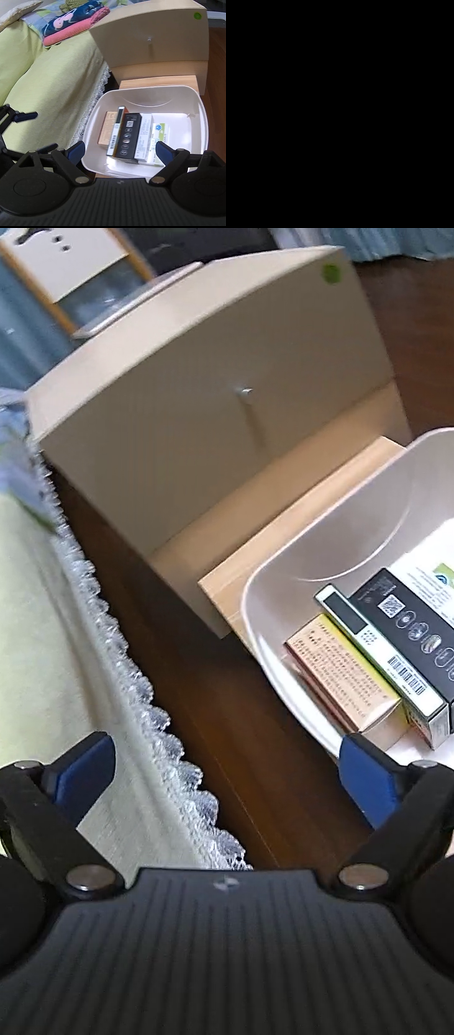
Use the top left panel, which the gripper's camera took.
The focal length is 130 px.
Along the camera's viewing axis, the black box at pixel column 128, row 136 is 0.314 m out.
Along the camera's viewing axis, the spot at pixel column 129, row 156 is 0.286 m out.
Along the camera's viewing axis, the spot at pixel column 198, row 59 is 0.343 m out.
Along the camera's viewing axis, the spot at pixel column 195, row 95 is 0.256 m out.
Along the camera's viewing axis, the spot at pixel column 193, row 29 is 0.265 m out.
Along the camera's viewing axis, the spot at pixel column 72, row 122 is 0.518 m out.
